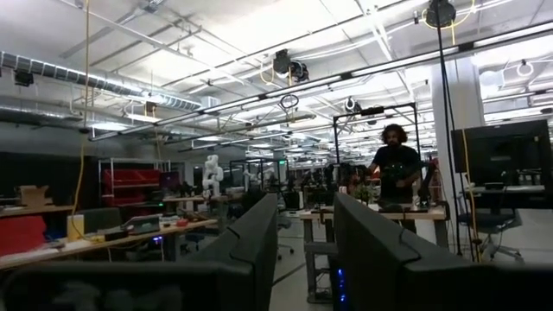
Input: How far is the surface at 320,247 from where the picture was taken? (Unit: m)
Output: Around 2.42 m.
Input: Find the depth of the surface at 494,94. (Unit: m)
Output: Around 3.87 m.
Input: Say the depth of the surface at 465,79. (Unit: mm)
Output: Around 3527 mm.
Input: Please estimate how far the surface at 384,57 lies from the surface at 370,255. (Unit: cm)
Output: Around 448 cm.
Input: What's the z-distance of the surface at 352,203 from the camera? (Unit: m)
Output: Around 0.09 m.
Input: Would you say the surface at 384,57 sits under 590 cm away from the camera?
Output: Yes.
